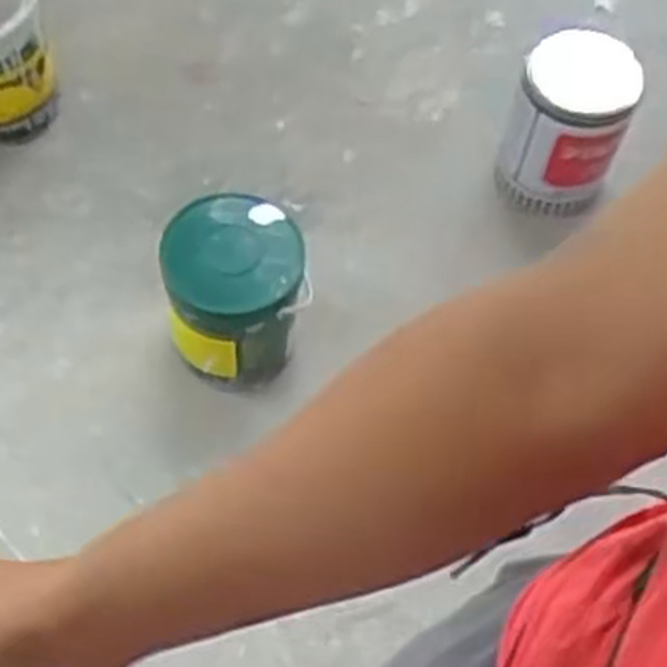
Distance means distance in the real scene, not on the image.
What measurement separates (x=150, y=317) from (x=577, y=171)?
0.640m

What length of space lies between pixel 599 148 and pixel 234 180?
55.2 centimetres

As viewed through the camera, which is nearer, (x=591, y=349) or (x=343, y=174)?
(x=591, y=349)

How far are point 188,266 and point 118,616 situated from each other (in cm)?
94.9

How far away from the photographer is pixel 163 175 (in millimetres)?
1743

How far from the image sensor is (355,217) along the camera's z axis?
1721 millimetres

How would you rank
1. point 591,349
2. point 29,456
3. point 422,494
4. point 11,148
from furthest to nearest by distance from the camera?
point 11,148, point 29,456, point 422,494, point 591,349

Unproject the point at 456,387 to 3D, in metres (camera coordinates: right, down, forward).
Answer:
(0.043, 0.019, 0.387)

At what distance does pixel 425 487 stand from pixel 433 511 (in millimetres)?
11

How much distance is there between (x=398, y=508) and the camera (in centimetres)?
41.8

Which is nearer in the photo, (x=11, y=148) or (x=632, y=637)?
(x=632, y=637)

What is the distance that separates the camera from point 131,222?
1.677 m

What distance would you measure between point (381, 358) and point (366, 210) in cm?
134.3

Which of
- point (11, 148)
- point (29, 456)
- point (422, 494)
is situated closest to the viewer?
point (422, 494)

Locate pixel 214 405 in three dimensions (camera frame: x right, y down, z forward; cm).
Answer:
(-16.7, 10.0, 153.8)

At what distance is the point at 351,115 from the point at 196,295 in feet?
2.017

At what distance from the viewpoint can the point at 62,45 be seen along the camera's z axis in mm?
1871

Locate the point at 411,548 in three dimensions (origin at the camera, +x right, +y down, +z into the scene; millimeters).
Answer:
(30, 83, 426)

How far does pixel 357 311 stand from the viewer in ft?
5.679

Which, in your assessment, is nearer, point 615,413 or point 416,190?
point 615,413

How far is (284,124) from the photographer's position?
5.835 ft

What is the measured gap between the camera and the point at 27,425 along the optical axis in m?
1.497

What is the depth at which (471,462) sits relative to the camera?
402 mm
